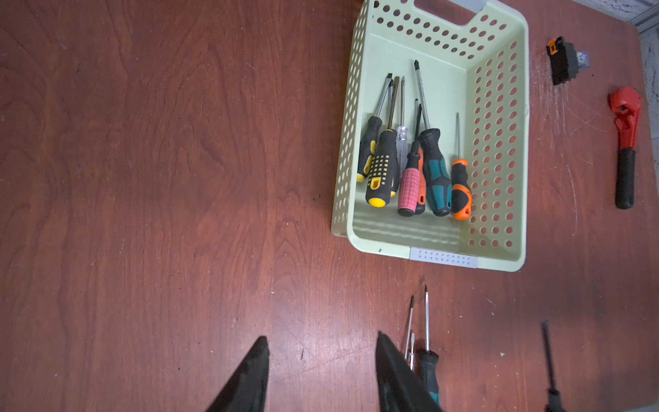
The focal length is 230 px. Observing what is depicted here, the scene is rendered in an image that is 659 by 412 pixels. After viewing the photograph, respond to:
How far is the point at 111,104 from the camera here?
24.3 cm

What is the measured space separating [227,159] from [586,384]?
0.620 metres

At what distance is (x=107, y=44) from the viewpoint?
0.248m

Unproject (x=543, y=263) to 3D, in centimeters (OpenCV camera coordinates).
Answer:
(34.7, 8.0, 36.7)

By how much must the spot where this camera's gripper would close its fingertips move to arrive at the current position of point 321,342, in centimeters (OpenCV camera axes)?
(-0.5, 9.6, 17.5)

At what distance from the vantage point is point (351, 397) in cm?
27.2

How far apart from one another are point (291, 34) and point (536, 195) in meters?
0.441

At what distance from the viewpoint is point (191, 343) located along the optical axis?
0.783 ft

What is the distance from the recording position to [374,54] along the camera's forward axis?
12.91 inches

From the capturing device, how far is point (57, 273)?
217 mm

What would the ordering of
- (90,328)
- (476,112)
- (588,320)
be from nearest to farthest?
(90,328) < (476,112) < (588,320)

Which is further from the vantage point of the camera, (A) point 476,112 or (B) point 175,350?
(A) point 476,112

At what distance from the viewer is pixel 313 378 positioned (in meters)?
0.264

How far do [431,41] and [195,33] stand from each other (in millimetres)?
315

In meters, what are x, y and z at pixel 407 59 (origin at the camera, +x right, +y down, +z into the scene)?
(0.122, -0.207, 0.342)

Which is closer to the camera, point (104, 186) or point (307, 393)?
point (104, 186)

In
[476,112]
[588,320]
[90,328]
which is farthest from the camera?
[588,320]

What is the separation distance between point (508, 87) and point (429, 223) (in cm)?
19.3

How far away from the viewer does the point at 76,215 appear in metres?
0.225

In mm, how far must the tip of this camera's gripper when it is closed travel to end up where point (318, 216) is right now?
194

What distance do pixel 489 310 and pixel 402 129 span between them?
0.893 ft

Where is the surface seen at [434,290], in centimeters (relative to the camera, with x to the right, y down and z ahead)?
(14.7, 10.4, 31.3)

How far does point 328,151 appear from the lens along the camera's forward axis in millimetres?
296

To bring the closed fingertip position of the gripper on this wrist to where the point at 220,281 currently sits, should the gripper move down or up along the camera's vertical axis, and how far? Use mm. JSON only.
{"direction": "down", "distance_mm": 23}

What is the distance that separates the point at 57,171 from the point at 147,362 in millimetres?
196

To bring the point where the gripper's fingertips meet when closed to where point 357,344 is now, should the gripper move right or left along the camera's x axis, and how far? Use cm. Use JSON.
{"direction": "right", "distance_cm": 3.9}

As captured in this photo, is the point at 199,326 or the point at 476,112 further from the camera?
the point at 476,112
